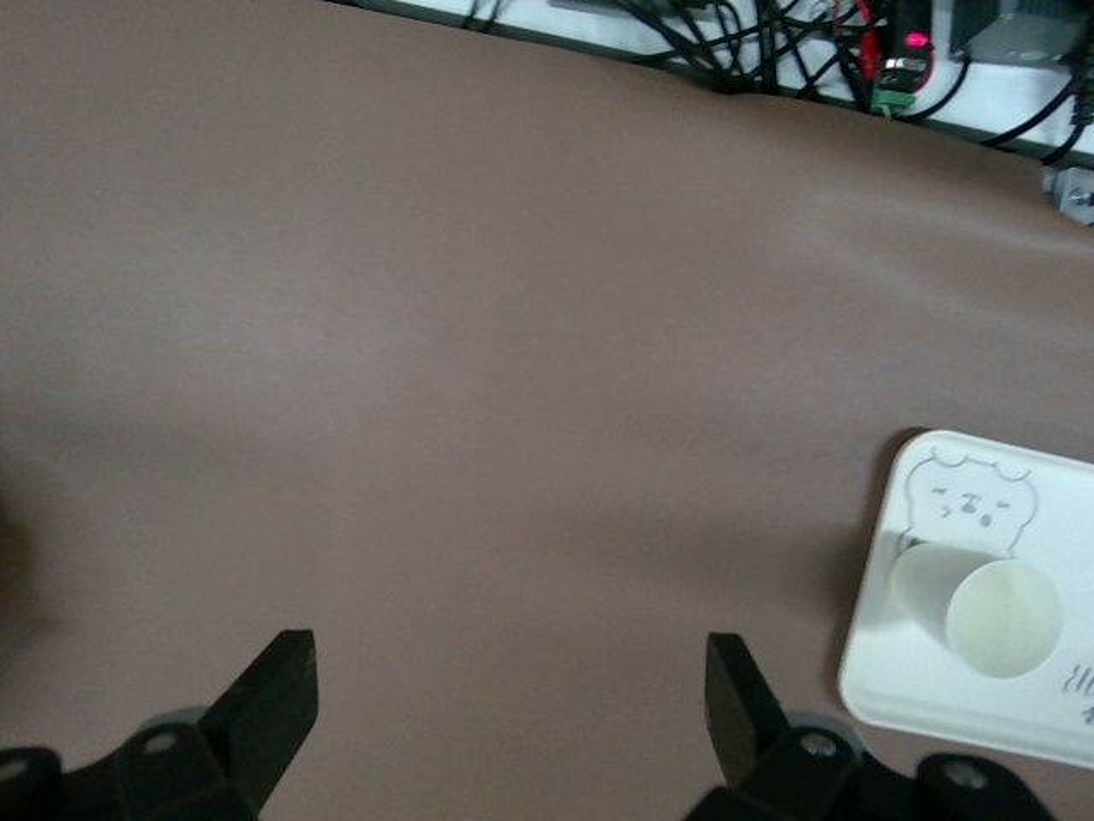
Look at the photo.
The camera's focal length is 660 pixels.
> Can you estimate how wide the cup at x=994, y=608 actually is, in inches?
Around 2.6 in.
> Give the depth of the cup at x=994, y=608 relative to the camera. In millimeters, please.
Around 408 mm.
